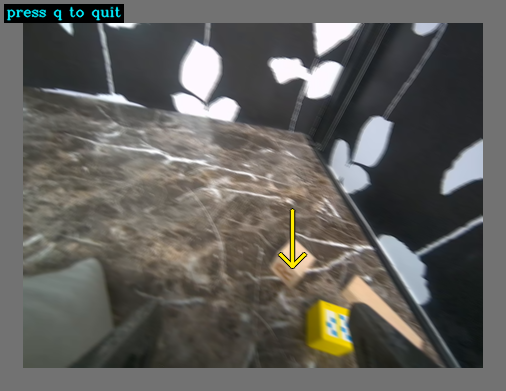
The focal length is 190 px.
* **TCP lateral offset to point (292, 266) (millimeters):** right by 39
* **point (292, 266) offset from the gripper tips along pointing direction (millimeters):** 82
